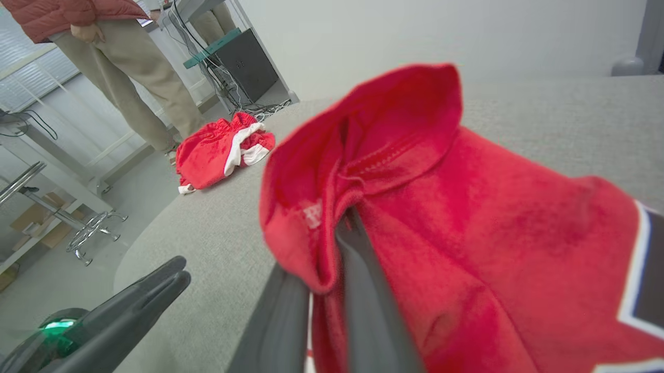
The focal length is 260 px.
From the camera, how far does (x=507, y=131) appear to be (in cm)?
22.4

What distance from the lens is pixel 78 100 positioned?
209.8 cm

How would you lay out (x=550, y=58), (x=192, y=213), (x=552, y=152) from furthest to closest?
(x=550, y=58) > (x=192, y=213) > (x=552, y=152)

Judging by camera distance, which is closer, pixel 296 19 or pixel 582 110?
pixel 582 110

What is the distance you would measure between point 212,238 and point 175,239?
0.297 feet

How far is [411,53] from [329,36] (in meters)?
0.252

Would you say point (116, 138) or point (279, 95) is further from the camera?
point (116, 138)

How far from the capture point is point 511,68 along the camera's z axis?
50.6cm

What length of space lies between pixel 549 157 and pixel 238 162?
366mm

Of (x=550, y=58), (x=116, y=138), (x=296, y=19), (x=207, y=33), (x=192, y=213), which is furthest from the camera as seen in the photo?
(x=116, y=138)

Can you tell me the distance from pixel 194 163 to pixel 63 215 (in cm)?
221.6

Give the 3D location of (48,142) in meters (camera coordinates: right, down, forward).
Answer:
(-2.259, -0.326, 1.939)

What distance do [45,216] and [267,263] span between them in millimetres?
2653

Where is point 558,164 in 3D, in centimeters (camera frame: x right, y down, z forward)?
(16.3, -1.4, 17.7)

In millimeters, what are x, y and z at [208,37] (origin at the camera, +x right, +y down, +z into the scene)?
(-803, -966, 1658)

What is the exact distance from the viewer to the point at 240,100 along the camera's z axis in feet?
6.146

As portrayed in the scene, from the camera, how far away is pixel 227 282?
23.8 cm

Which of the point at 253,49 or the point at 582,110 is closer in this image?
the point at 582,110

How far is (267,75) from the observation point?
6.439 feet

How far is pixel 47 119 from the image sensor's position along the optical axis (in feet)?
6.458

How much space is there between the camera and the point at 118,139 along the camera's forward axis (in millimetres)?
2327

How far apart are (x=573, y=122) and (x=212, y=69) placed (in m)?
2.009

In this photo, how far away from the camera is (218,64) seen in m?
1.702
